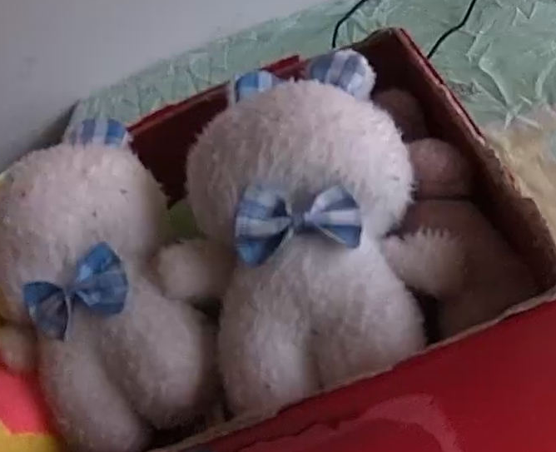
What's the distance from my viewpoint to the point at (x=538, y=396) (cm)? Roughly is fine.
Approximately 19 centimetres.
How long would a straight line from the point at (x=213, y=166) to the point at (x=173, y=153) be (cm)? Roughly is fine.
Just about 12 centimetres.
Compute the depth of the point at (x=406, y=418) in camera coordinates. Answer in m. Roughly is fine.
That's 0.18 metres.
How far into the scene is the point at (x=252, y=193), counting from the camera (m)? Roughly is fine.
0.20 metres from the camera.
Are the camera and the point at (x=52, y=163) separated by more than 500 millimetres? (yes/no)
No
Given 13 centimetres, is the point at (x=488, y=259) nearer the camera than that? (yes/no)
No
